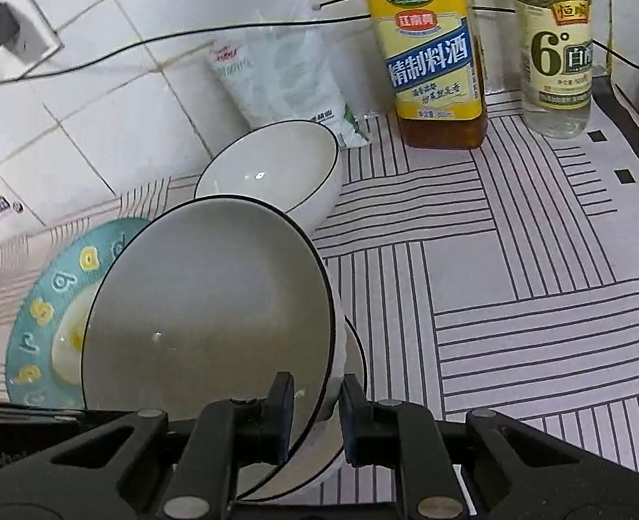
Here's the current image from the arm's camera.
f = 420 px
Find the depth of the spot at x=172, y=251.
16.6cm or so.
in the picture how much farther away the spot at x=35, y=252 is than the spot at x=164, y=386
Something like 32.1cm.
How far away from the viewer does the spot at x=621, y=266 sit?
It's 23.4cm away.
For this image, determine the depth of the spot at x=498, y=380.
Approximately 21.9cm.
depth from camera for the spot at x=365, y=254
Estimated at 30.6cm.
